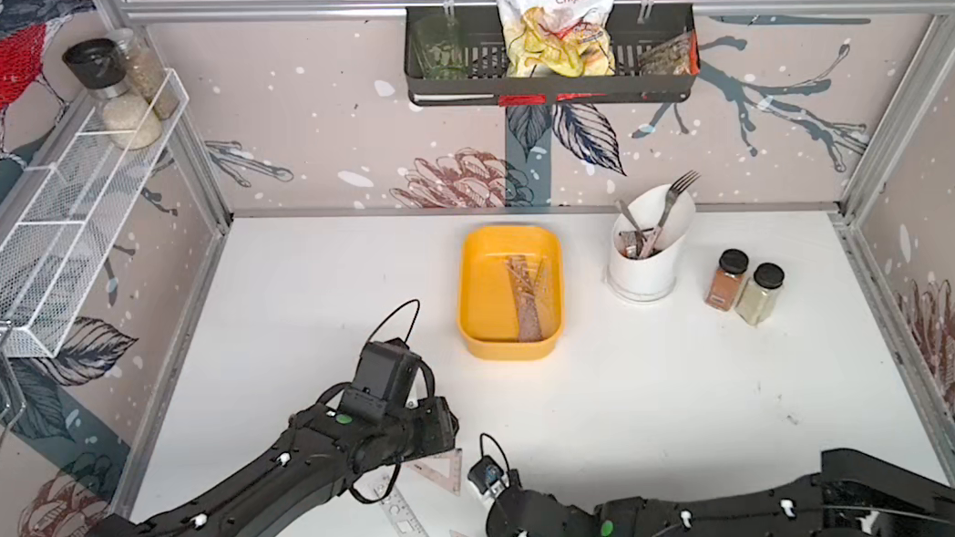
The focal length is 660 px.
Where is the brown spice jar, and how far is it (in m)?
(728, 277), 1.028 m
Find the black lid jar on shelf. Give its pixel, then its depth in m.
(100, 64), 0.788 m
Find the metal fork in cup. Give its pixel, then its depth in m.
(677, 187), 1.020 m
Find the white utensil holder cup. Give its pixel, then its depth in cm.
(648, 236), 107.0 cm
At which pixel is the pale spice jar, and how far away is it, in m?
(755, 304), 1.027 m
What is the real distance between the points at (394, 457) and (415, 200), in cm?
61.7
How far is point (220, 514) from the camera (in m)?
0.49
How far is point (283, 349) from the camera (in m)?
1.05
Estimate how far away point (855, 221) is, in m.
1.26
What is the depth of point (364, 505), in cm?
69.7
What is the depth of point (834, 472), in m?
0.48
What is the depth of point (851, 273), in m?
1.15
